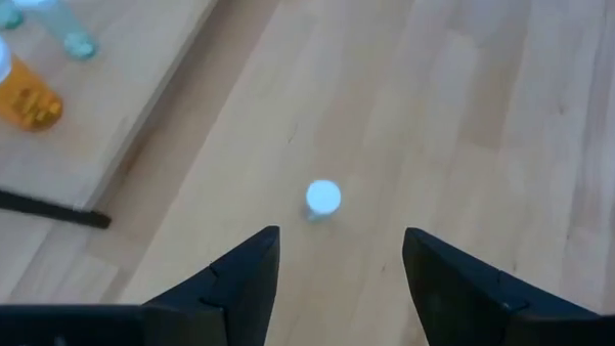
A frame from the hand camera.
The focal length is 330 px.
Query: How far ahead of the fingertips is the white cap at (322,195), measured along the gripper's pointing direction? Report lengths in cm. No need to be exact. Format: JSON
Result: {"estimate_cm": 14}
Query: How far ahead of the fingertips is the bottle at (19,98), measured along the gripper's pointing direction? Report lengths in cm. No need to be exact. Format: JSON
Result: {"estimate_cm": 14}
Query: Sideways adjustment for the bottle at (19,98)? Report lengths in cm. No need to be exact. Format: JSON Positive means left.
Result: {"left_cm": 21}
